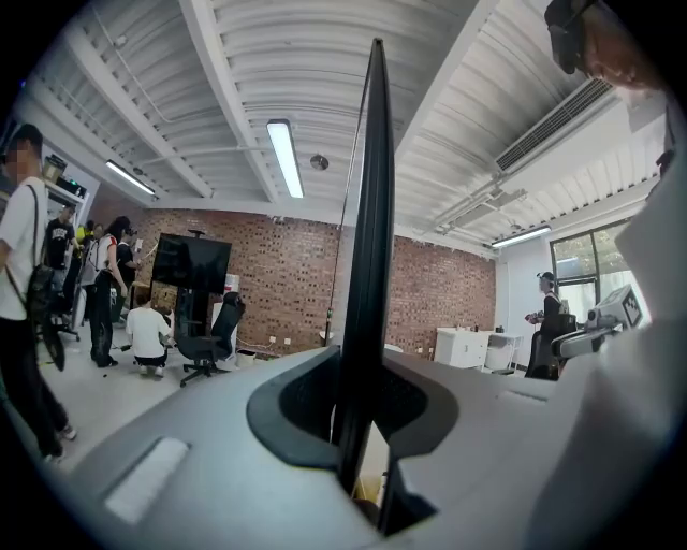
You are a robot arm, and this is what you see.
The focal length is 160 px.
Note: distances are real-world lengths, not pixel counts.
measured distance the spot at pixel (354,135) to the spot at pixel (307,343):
277 cm
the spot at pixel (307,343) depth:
233 cm
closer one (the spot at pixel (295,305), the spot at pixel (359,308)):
the spot at pixel (359,308)
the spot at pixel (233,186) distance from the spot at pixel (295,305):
241 cm
